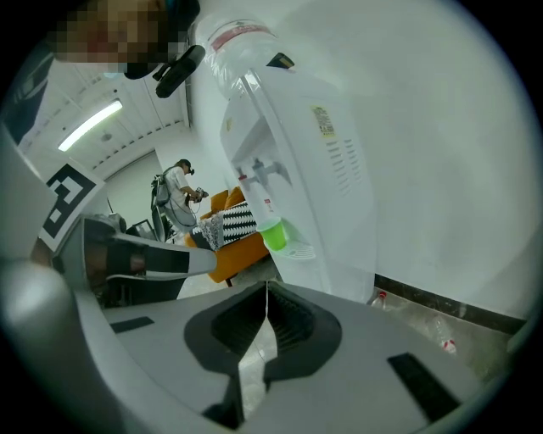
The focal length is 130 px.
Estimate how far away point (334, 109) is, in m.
0.225
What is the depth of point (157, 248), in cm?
8.3
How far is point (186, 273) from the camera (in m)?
0.099
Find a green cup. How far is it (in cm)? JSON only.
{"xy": [270, 230], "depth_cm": 31.3}
